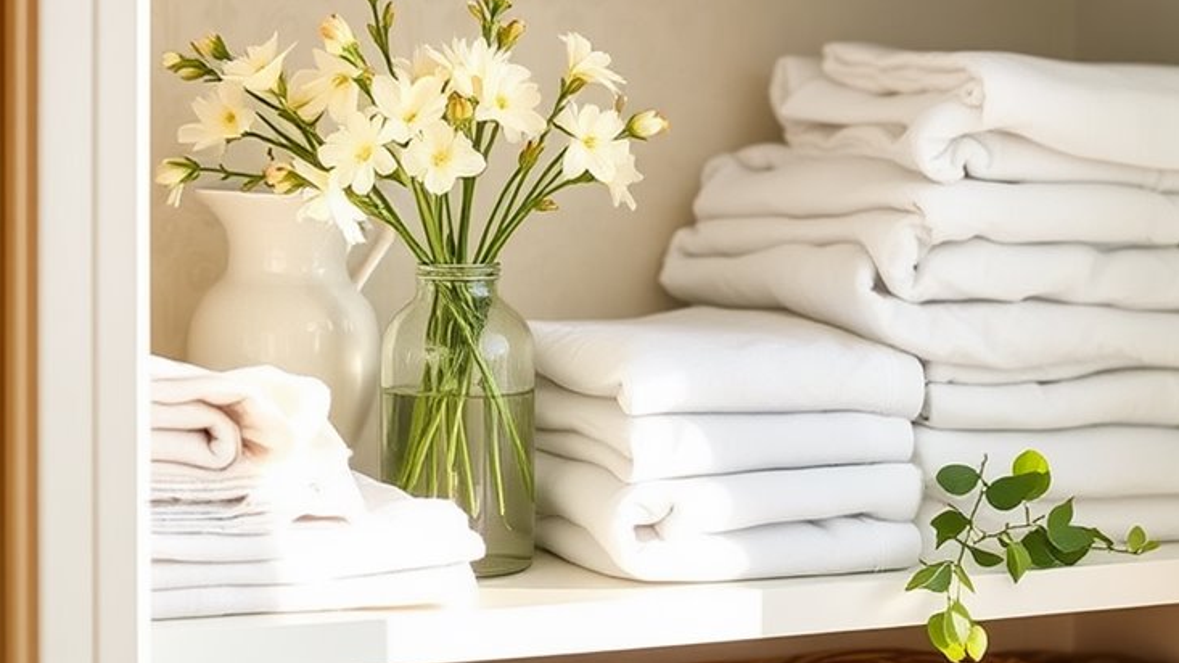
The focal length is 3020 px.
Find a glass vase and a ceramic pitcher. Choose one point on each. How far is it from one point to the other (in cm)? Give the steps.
Glass vase: at (465, 409), depth ≈ 183.2 cm
Ceramic pitcher: at (291, 301), depth ≈ 188.1 cm
Difference in the image plane ≈ 12.9 cm
Depth difference = 188.1 - 183.2 = 4.9 cm
Straight-line distance = sqrt(difference in the image plane^2 + depth difference^2) = sqrt(12.9^2 + 4.9^2) = 13.8 cm
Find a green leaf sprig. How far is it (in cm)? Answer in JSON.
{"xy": [1002, 541], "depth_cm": 182.9}
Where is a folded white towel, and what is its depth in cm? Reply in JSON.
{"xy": [981, 325], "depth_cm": 190.8}
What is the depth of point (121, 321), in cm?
151.8
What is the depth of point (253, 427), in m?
1.696
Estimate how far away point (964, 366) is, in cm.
191.3
